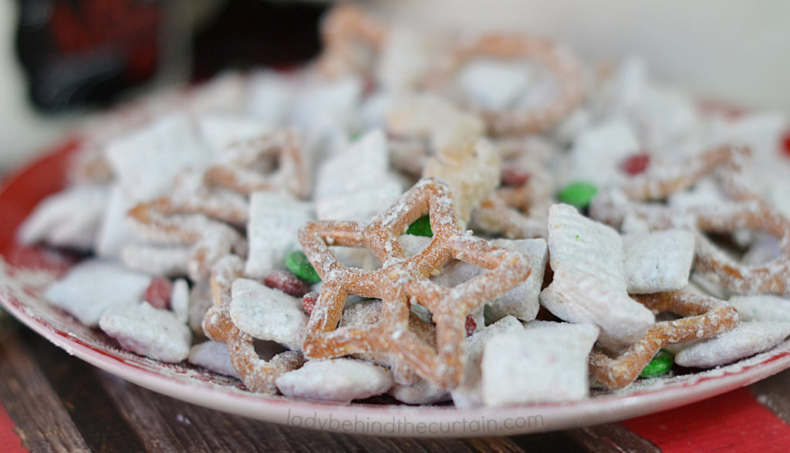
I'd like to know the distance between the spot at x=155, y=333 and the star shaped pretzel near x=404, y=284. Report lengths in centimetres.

roughly 5.4 cm

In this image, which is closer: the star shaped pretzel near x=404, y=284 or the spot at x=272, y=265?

the star shaped pretzel near x=404, y=284

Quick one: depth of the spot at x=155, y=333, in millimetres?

roughly 165 mm

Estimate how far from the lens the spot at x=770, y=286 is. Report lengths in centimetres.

roughly 17.2 cm

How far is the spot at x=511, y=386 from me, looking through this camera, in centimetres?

roughly 13.7 cm

